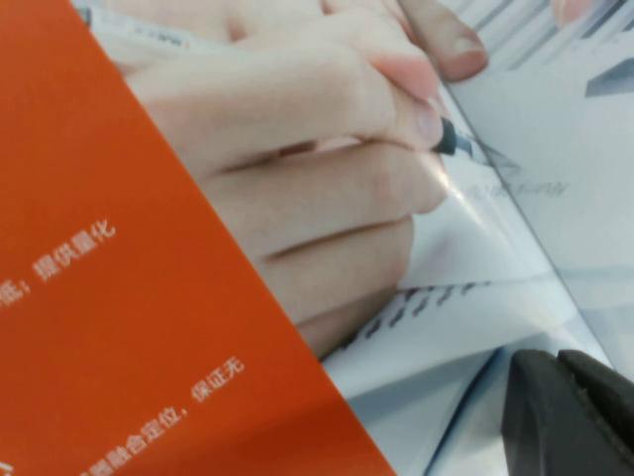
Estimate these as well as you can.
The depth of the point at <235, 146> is 93 millimeters.
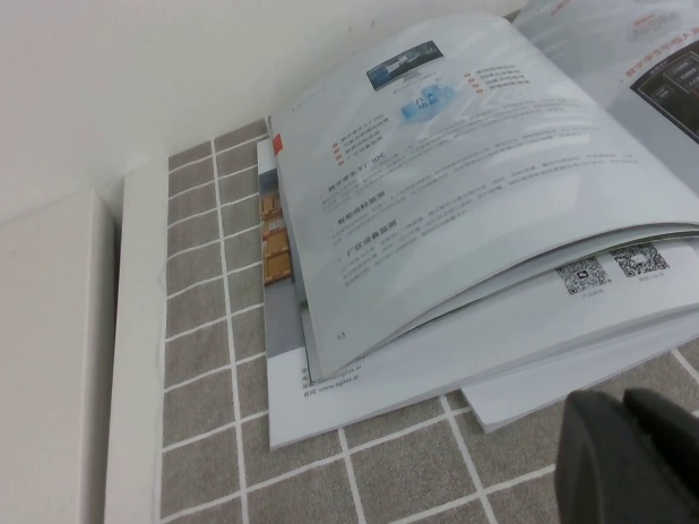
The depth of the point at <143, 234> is 477 millimeters.
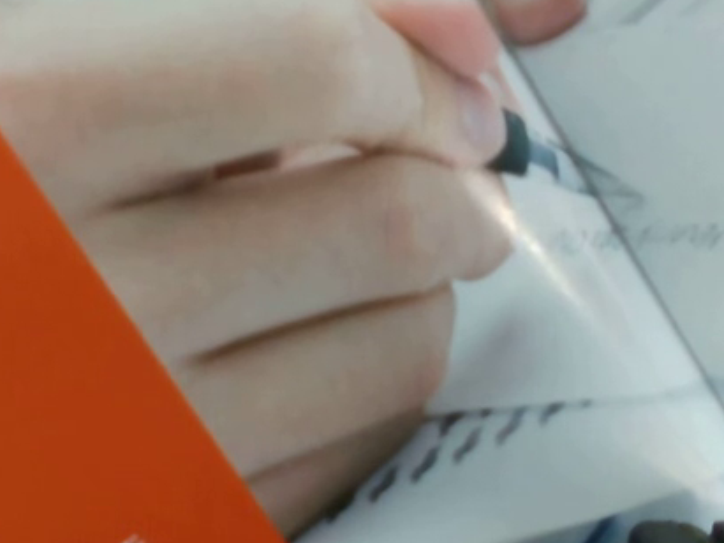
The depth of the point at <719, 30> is 114 millimeters.
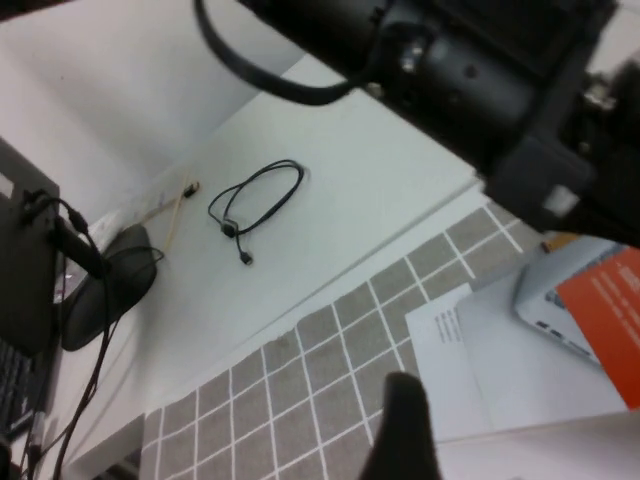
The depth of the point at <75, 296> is 944 millimeters.
